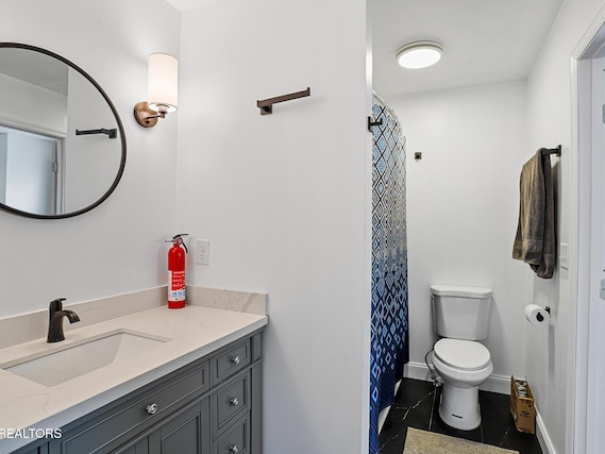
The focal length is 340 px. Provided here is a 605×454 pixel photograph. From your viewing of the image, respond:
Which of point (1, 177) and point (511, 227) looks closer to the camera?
point (1, 177)

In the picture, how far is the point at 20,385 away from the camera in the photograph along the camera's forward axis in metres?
0.88

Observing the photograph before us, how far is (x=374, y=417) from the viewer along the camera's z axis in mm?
1713

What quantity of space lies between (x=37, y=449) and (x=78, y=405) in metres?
0.10

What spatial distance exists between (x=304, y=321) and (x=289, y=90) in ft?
3.39

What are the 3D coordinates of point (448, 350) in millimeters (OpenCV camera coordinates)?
(1007, 851, 2322)

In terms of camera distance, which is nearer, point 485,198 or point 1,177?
point 1,177

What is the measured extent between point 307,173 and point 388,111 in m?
0.86

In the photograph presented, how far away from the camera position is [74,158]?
1347 millimetres

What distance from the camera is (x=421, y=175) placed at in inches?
113

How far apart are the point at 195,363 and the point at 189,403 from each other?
0.13 meters

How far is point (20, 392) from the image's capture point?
84 centimetres

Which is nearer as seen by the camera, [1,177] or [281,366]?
[1,177]

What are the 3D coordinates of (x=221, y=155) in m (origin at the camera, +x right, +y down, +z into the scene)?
(-0.40, -0.35, 1.68)

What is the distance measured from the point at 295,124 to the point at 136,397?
1.17 m

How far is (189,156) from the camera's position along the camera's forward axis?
1.77 m

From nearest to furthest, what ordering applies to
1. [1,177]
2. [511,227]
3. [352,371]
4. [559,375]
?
[1,177] < [352,371] < [559,375] < [511,227]

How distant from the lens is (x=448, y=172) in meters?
2.78

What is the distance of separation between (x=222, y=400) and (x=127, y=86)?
4.65ft

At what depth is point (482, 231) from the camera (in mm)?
2686

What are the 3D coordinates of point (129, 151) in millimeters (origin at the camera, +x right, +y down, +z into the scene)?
(-796, -348, 1567)

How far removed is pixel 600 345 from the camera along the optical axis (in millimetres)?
1413

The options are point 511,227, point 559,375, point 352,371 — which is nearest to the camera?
point 352,371
